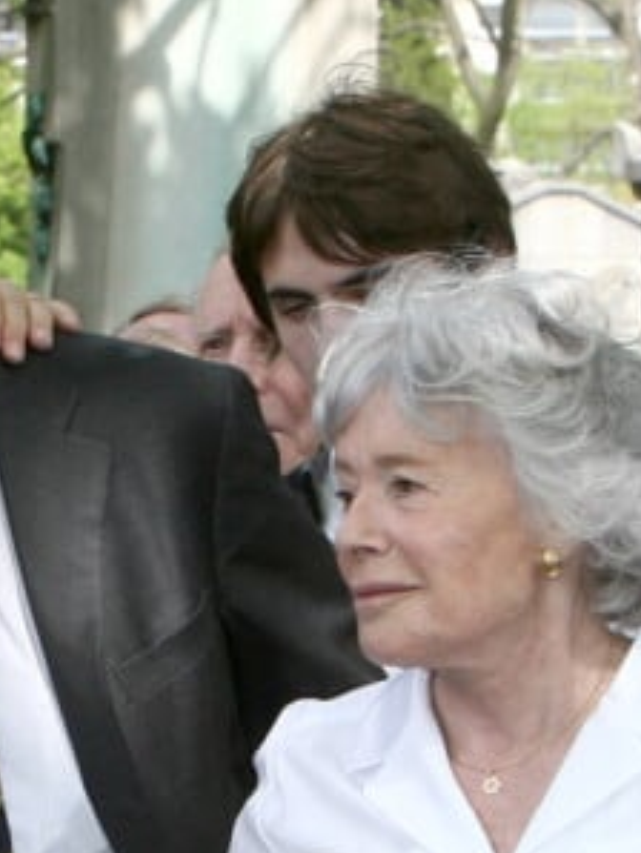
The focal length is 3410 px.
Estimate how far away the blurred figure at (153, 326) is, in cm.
600.2
